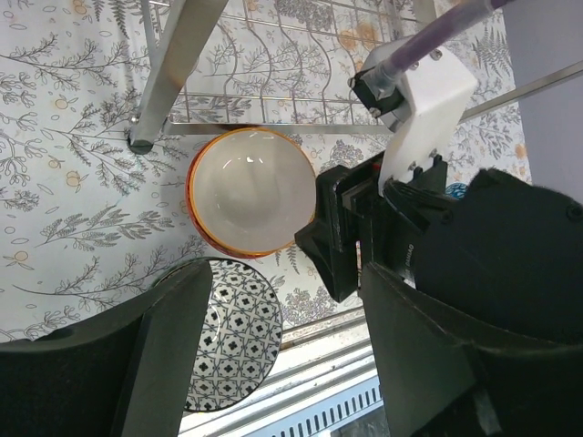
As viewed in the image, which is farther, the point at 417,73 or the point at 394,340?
the point at 417,73

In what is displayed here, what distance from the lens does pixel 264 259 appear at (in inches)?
15.30

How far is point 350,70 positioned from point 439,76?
0.33 metres

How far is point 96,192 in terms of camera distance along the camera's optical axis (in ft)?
1.03

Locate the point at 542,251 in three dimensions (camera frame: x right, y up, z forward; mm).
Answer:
(68, -8, 95)

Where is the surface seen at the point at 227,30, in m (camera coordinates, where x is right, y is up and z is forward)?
(-0.074, 0.216, 0.392)

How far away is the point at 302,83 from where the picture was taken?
435 mm

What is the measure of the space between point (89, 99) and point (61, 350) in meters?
0.33

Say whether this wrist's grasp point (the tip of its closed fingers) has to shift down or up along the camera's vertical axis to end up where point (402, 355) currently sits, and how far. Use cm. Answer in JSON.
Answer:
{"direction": "down", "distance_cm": 1.8}

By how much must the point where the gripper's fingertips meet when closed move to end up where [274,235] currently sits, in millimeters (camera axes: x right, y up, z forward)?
(-14, 8, 184)

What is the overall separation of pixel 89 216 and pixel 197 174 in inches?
4.13

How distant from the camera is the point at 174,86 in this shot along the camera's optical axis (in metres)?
0.23

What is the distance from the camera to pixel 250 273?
29.3 cm

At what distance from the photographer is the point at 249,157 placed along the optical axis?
34.3 cm

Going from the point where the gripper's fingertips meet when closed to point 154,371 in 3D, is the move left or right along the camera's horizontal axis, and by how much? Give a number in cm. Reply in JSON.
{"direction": "left", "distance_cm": 3.1}

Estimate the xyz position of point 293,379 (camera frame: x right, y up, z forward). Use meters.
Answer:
(0.000, -0.172, 0.392)

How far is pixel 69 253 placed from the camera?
11.83 inches

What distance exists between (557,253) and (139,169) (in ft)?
1.08

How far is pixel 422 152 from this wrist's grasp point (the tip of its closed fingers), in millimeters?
106

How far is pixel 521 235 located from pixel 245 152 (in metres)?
0.27

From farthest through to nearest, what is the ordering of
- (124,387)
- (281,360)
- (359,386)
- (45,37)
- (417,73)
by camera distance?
(359,386) → (281,360) → (45,37) → (417,73) → (124,387)

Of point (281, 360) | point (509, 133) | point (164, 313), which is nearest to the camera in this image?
point (164, 313)

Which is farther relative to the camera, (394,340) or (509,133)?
(509,133)

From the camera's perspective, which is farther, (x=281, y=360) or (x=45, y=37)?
(x=281, y=360)

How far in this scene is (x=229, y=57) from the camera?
39.0 cm

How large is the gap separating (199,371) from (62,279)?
13.9 centimetres

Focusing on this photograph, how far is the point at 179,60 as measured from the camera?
19.6 cm
